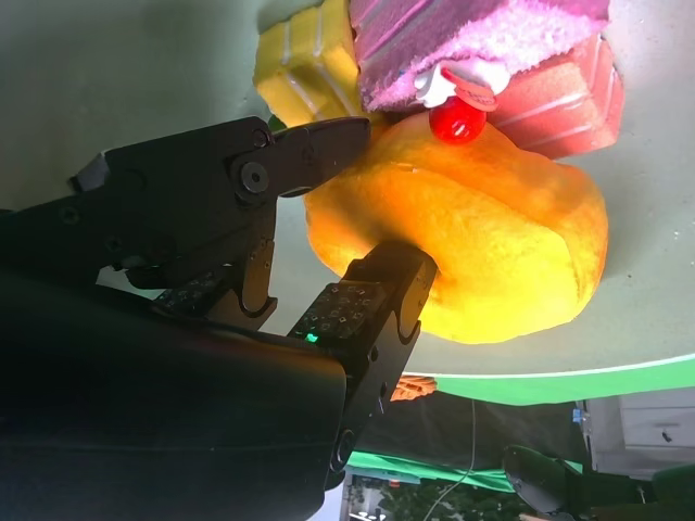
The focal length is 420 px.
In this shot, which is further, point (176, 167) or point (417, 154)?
point (417, 154)

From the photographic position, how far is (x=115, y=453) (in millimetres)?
65

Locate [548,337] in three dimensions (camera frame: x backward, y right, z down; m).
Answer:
(-0.157, 0.073, 0.029)

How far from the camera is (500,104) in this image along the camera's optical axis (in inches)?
4.86

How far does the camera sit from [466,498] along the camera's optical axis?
11.358 ft

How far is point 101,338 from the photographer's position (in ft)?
0.212

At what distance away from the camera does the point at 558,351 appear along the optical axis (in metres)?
0.155

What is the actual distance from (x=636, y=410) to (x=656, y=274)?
189.0 centimetres

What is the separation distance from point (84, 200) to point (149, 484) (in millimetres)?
54

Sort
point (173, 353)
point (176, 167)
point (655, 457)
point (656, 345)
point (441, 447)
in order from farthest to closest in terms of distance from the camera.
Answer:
point (655, 457) > point (441, 447) > point (656, 345) > point (176, 167) > point (173, 353)

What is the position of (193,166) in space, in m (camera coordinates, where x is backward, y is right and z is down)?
(-0.097, -0.037, -0.022)

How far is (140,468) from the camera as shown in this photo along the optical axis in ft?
0.222

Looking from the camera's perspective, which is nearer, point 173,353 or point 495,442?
point 173,353

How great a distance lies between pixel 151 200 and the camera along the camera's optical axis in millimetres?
91

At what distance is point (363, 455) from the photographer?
2.925 ft

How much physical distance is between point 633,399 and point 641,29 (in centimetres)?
193.0

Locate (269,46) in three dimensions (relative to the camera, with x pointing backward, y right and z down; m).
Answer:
(-0.140, -0.028, -0.071)

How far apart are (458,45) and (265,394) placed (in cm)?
9.1

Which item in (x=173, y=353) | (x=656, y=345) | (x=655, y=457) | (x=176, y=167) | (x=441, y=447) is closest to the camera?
(x=173, y=353)

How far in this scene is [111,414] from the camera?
64 millimetres

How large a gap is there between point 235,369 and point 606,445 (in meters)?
2.054

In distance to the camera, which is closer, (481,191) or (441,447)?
(481,191)

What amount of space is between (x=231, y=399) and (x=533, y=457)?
19.6 cm
